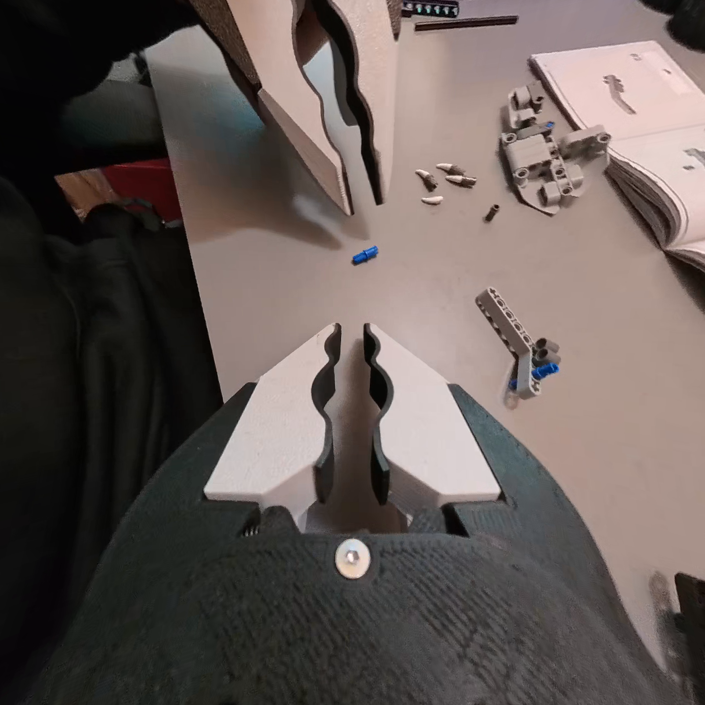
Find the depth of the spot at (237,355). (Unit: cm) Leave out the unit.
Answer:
15.7
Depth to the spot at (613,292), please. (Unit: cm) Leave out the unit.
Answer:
18.1
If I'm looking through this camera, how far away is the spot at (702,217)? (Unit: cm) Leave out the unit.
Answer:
18.4
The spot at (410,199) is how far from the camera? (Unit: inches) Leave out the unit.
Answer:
7.7
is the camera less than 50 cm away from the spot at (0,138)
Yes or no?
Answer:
yes
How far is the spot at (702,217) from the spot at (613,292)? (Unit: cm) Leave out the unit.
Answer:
7.5
